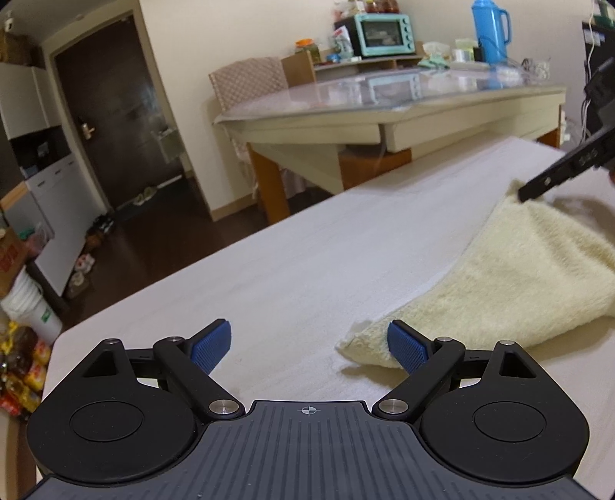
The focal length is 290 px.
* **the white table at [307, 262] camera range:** 0.26 metres
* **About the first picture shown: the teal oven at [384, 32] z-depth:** 1.39 metres
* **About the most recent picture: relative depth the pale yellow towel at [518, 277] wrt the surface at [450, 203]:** -0.12 metres
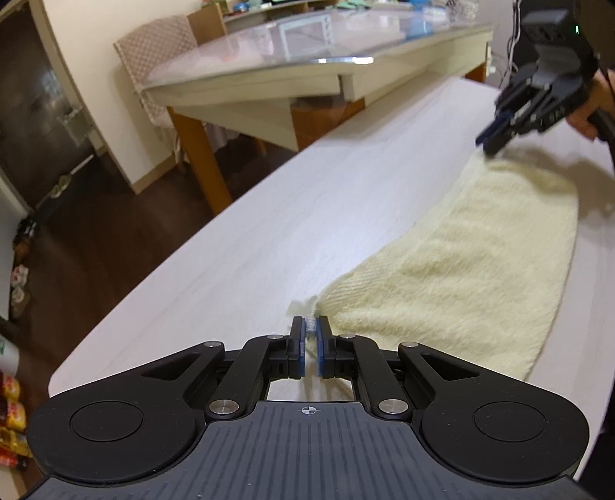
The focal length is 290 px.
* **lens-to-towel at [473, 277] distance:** 0.18 metres
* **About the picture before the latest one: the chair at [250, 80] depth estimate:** 1.40 metres
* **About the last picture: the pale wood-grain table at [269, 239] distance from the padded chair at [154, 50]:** 1.53 metres
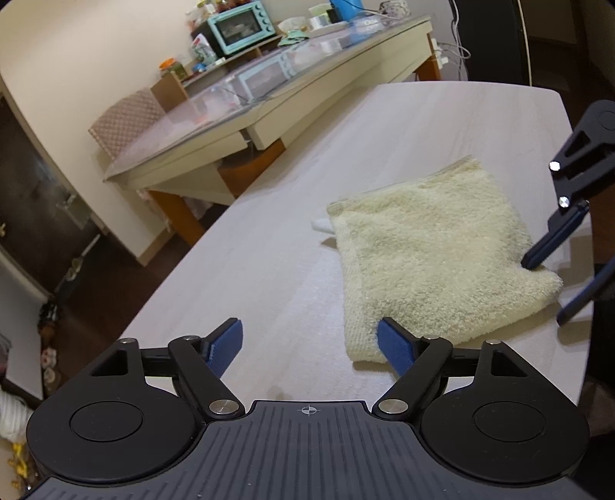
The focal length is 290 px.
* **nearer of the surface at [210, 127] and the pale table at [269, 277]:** the pale table at [269, 277]
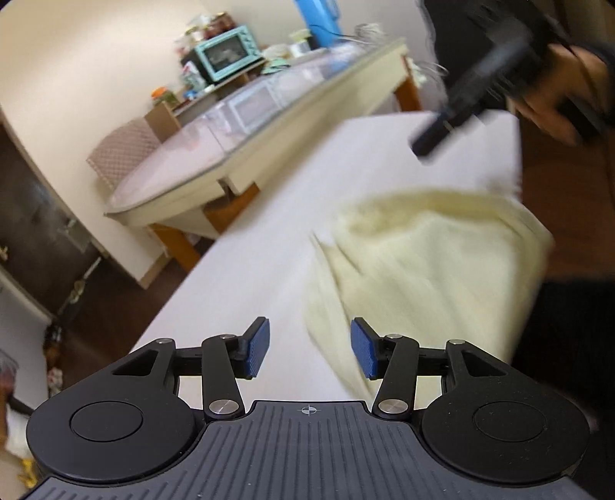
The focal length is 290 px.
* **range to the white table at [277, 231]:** 0.38 metres
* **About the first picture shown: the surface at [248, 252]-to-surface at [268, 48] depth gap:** 1.12 metres
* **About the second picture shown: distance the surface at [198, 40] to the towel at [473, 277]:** 1.75 metres
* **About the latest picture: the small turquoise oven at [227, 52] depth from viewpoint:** 1.50 metres
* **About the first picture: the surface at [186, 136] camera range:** 1.54 metres
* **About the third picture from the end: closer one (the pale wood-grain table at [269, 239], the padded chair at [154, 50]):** the pale wood-grain table
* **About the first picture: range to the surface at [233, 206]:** 1.87 metres
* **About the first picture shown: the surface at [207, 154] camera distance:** 1.64 metres
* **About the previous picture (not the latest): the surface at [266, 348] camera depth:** 0.20 metres
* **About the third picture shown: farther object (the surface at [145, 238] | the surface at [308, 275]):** the surface at [145, 238]
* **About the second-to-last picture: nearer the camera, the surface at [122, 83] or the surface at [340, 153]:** the surface at [340, 153]
